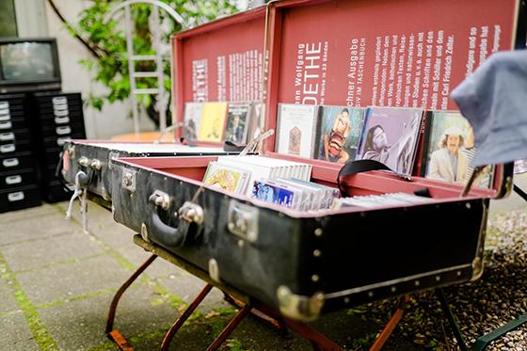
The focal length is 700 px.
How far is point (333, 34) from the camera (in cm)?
177.1
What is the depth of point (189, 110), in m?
2.435
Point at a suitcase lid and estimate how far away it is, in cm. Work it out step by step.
Pixel: (215, 61)
Edges: (173, 110), (264, 7)
Size in pixels = sqrt((264 - 173)^2 + (110 - 7)^2) = 137 px
Actual size ≈ 45.2 cm
Distance from the camera = focal length * actual size / size in pixels = 700 * 45.2 / 137 = 230.9 cm
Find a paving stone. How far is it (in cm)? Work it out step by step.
Pixel: (94, 314)
Edges: (47, 327), (175, 311)
Size in pixels = sqrt((175 - 47)^2 + (327 - 311)^2) = 129 px
Actual size ≈ 42.0 cm
Distance from the camera = focal length * actual size / size in pixels = 700 * 42.0 / 129 = 227.9 cm
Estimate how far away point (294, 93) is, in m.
1.912
